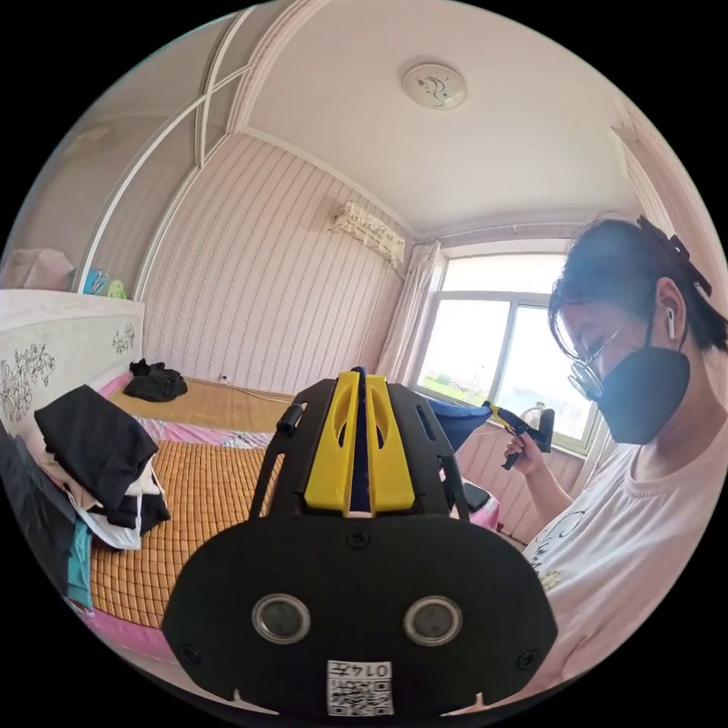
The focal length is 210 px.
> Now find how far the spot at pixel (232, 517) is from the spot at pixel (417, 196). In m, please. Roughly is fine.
3.03
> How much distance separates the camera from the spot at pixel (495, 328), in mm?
2061
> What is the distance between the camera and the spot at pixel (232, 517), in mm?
501
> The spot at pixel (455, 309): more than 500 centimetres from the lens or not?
no
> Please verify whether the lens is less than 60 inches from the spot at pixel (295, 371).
no
